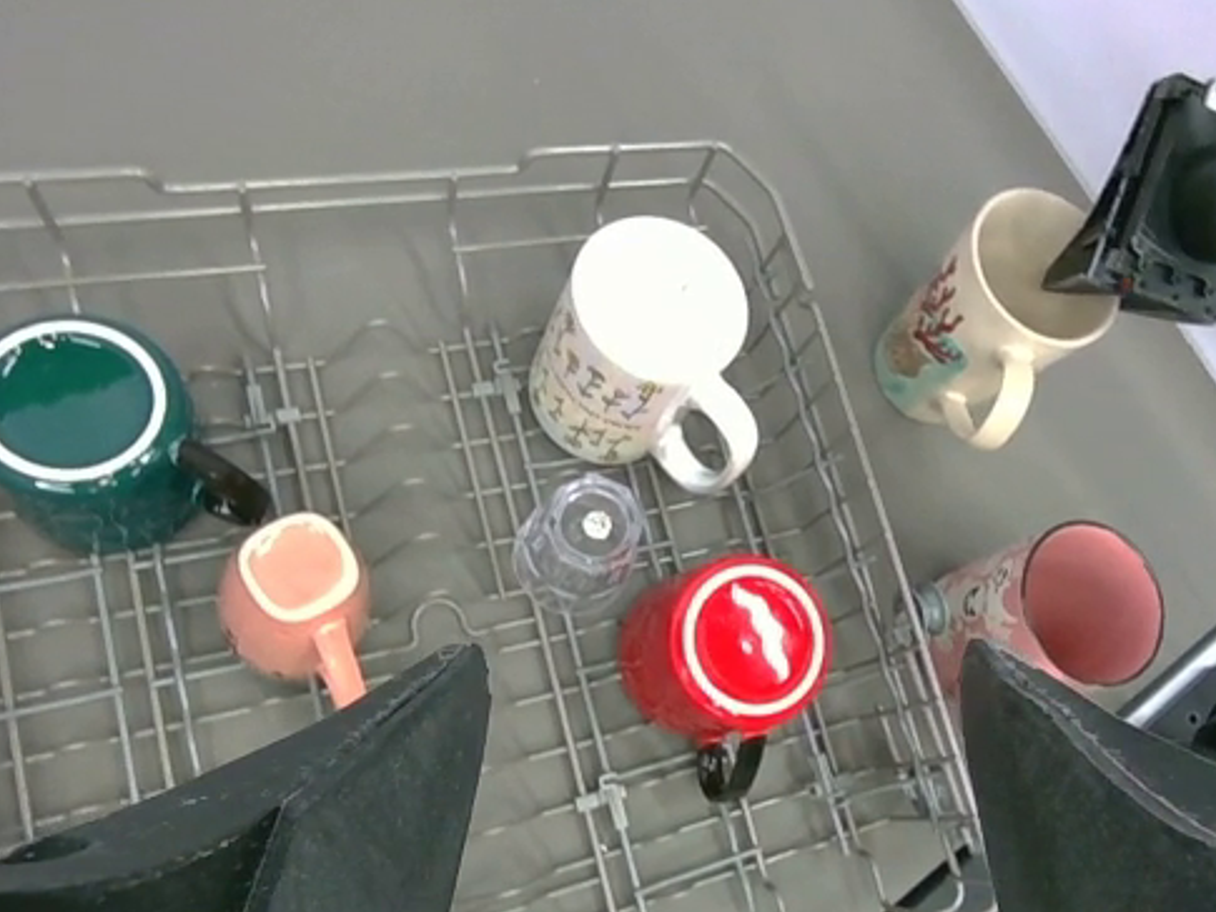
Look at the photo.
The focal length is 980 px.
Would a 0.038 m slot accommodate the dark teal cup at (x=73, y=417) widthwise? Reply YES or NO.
NO.

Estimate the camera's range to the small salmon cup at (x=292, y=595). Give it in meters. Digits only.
0.403

